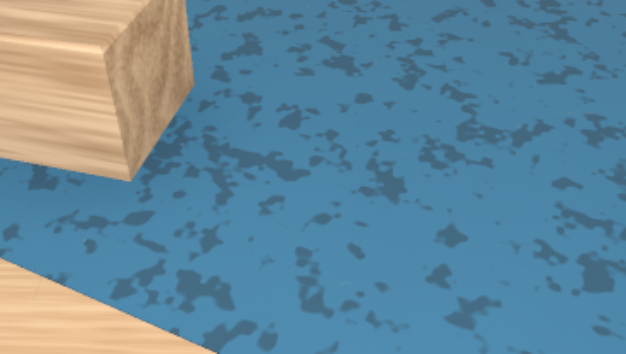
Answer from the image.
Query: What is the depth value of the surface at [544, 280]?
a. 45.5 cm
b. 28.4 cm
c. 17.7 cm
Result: c
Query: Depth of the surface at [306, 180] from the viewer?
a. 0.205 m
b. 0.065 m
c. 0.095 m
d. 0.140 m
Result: a
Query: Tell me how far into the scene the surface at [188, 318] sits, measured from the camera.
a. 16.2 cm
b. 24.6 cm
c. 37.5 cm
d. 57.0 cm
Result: a
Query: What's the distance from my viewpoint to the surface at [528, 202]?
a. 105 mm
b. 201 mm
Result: b
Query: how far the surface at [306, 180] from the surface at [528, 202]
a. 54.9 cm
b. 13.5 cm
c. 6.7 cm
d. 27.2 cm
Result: c
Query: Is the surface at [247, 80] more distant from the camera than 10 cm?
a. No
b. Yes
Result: b
